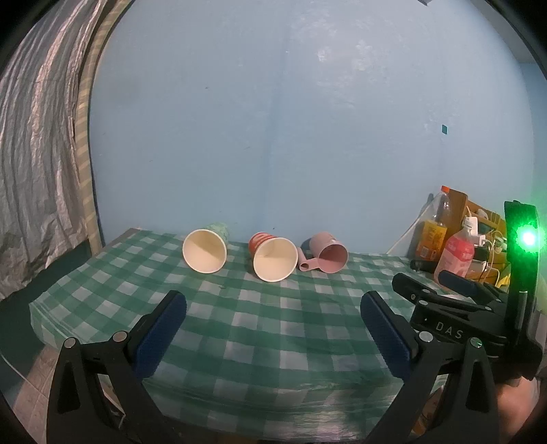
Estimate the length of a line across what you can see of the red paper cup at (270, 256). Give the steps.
Physical size ≈ 8.6 cm
Endpoints: (253, 260), (297, 250)
Apparent size = √((297 − 253)² + (260 − 250)²) = 45 px
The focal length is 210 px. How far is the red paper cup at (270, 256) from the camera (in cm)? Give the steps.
Distance = focal length × physical size ÷ apparent size = 210 × 8.6 ÷ 45 = 40.1 cm
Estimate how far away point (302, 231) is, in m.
0.560
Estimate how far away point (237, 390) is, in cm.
17.7
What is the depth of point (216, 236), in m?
0.376
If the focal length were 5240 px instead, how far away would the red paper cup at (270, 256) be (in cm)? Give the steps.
Distance = focal length × physical size ÷ apparent size = 5240 × 8.6 ÷ 45 = 1001.4 cm
